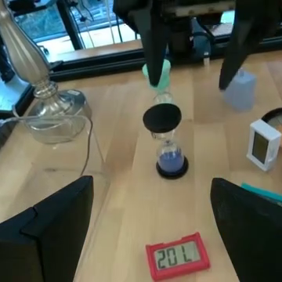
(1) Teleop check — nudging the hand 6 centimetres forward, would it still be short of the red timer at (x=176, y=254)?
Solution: Yes.
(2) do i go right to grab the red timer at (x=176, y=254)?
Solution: Yes.
